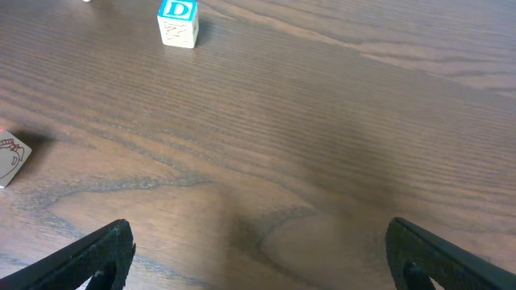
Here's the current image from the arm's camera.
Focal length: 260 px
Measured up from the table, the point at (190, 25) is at 2.7 centimetres.
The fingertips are 8.5 centimetres off the table.
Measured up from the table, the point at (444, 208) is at 0.0 centimetres.
